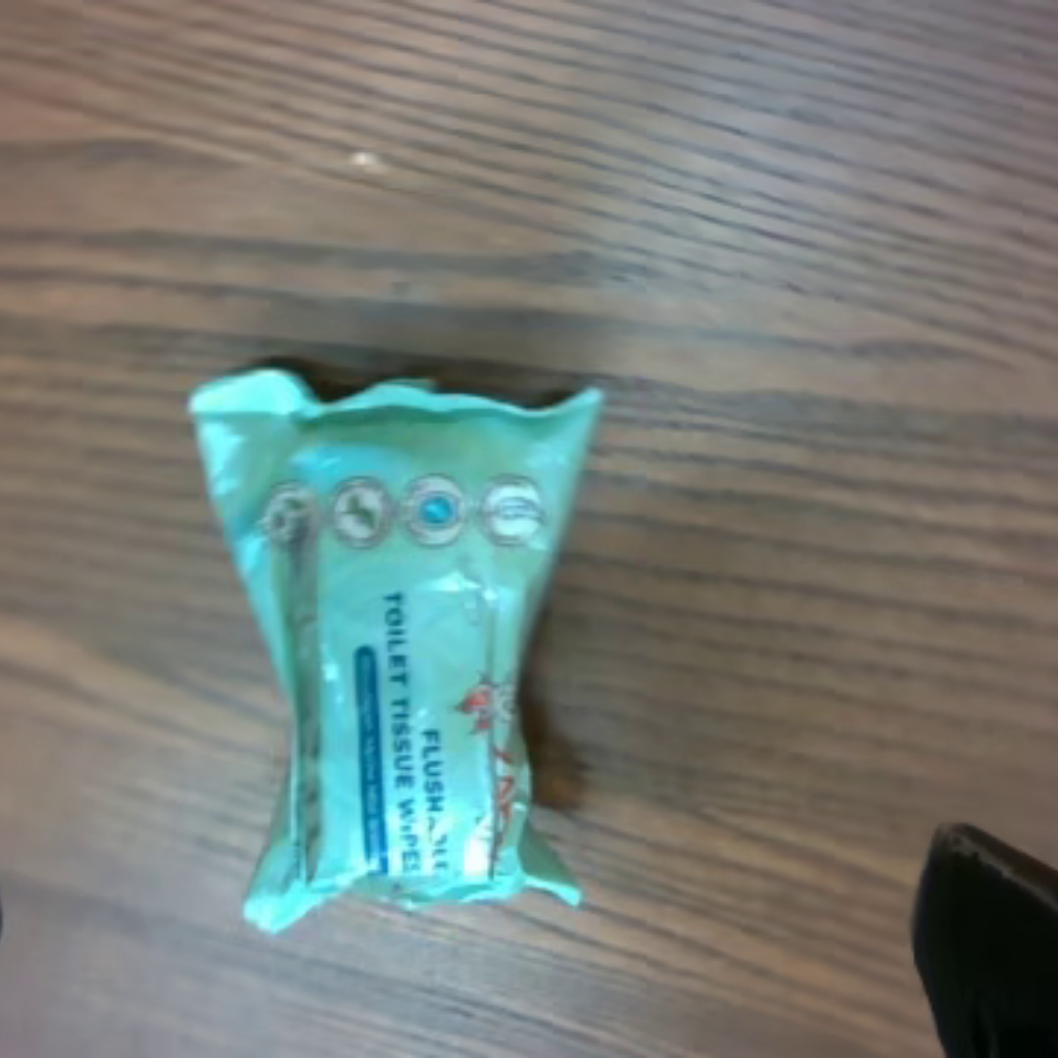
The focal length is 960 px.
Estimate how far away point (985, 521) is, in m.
0.21
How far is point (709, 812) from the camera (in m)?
0.23
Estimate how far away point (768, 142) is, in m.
0.20
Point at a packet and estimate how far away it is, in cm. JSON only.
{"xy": [395, 489], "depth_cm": 18.8}
